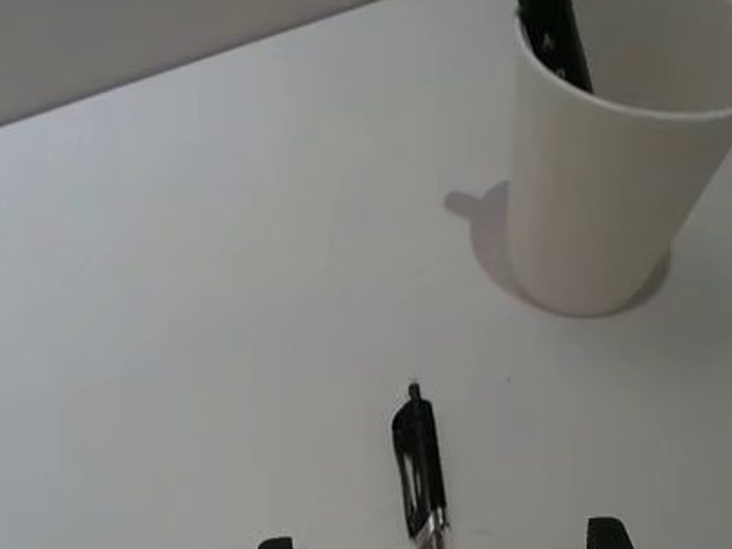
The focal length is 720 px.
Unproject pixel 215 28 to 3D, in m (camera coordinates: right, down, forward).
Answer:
(-0.086, -0.141, 0.424)

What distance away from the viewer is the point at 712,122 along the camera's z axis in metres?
0.21

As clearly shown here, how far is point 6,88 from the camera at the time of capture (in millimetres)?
379

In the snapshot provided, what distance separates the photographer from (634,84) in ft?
0.93

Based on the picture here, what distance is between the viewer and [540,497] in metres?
0.25

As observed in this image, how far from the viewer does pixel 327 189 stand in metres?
0.35

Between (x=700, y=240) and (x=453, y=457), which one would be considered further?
(x=700, y=240)

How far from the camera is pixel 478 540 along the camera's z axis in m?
0.24

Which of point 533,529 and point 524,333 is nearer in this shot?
point 533,529

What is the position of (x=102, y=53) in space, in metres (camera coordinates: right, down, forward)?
(-0.140, -0.117, 0.396)

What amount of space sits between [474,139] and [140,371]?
204mm

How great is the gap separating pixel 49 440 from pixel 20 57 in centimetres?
21.0

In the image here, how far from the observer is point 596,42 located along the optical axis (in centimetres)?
27.2

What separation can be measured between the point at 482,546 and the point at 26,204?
0.25 meters

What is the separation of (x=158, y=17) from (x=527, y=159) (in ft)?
0.80

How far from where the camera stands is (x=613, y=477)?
0.833ft

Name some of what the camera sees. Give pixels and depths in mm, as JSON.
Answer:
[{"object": "pen", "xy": [427, 517], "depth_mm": 235}]

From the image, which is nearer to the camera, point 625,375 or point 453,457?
point 453,457
